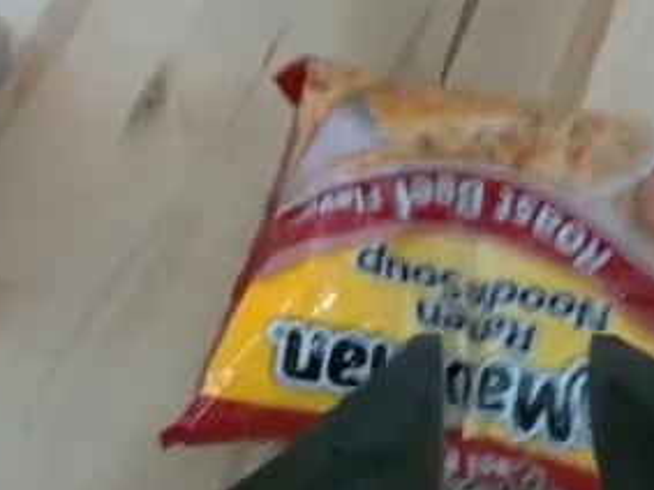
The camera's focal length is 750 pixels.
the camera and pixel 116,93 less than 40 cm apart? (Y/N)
Y
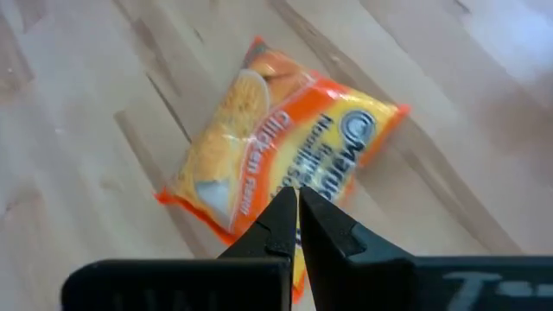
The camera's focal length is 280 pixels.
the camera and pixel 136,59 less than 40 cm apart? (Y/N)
Y
